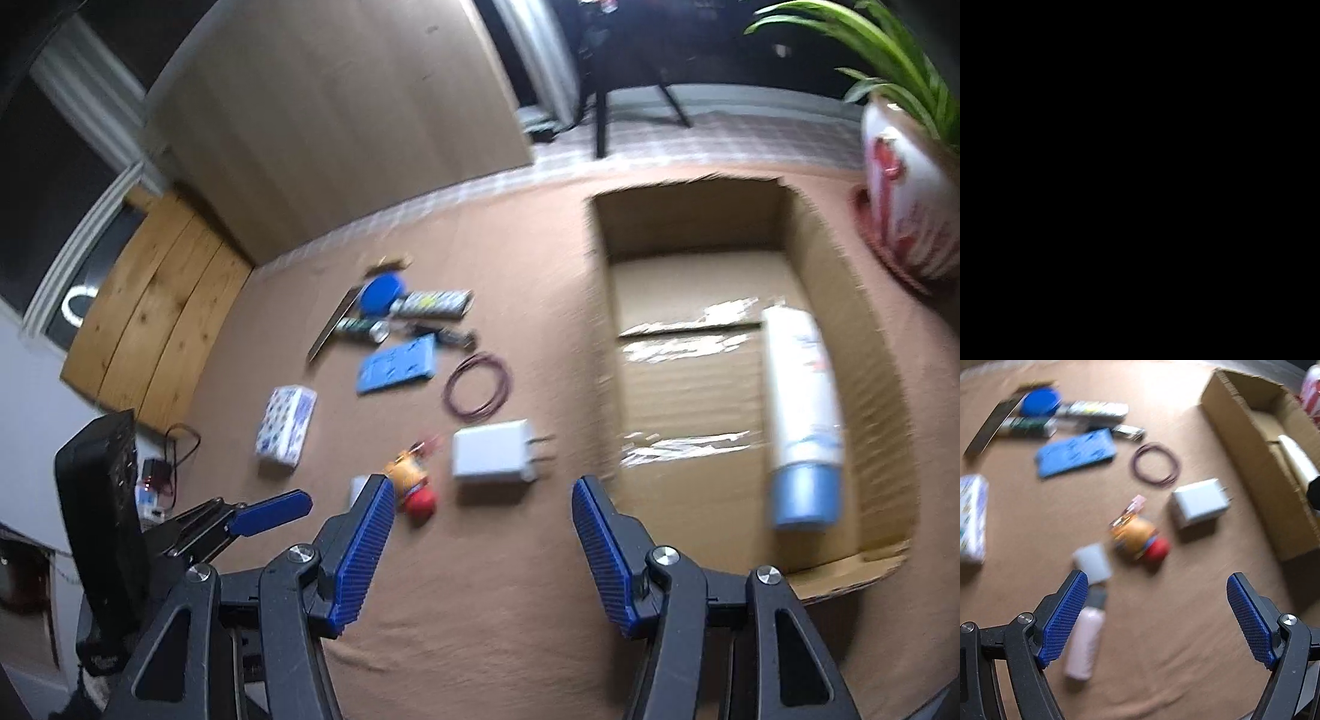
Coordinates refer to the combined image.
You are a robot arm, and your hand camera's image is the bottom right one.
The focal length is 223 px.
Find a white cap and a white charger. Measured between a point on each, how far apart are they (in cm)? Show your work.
White cap: pixel (1093, 563), depth ≈ 16.8 cm
White charger: pixel (1200, 503), depth ≈ 20.2 cm
Offset in the image plane ≈ 10.2 cm
Depth offset = 20.2 − 16.8 = 3.4 cm
Straight-line distance = √(offset in the image plane² + depth offset²) = √(10.2² + 3.4²) = 10.8 cm
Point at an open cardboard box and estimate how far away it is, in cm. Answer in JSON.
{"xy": [1243, 440], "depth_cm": 24.0}
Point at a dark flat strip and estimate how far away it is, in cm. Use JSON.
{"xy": [990, 429], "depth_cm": 18.7}
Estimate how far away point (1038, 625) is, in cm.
6.6
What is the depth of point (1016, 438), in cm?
20.5
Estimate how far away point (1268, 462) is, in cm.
21.2
